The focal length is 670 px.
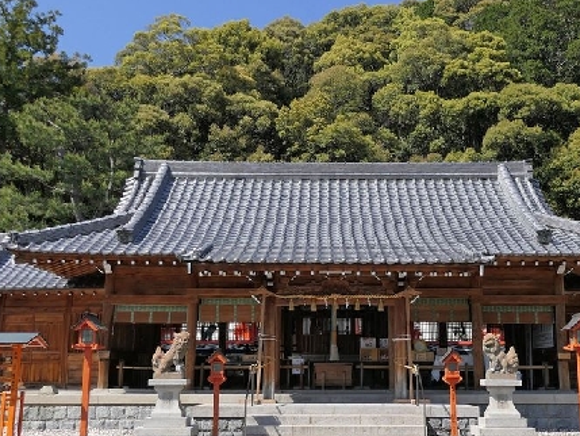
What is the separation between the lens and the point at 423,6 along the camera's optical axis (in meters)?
58.1

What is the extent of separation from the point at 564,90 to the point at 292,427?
3176 cm

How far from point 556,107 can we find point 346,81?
12954 mm

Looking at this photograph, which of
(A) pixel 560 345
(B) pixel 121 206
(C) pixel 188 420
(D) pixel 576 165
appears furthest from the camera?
(D) pixel 576 165

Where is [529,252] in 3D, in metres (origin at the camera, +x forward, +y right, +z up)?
(12.68, 4.63, -0.67)

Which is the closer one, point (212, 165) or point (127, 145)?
point (212, 165)

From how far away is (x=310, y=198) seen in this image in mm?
17195

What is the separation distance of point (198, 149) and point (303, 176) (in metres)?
21.2

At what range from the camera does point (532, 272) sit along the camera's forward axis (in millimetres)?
13795

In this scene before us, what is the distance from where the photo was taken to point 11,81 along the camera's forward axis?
120 feet

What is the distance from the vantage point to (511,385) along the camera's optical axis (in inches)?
436

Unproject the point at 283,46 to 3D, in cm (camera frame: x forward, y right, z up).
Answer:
(5081, -49, 1304)

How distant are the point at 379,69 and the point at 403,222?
32456 mm

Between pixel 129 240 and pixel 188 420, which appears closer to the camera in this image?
pixel 188 420

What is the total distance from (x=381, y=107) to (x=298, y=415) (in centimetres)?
3046

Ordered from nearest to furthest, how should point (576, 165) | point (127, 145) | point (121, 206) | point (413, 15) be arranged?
point (121, 206), point (127, 145), point (576, 165), point (413, 15)

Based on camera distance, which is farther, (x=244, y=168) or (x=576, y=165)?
(x=576, y=165)

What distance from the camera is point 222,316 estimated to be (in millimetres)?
14078

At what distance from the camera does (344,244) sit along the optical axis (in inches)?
543

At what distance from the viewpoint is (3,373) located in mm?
14774

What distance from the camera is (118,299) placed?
14.2m

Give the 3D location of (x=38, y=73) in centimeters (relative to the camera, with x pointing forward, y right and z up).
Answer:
(3810, -1401, 806)

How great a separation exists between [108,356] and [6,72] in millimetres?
27027
